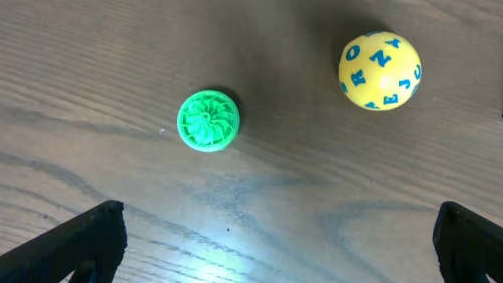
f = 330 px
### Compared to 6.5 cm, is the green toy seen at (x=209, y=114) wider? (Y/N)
N

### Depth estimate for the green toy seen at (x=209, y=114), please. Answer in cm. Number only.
26.8

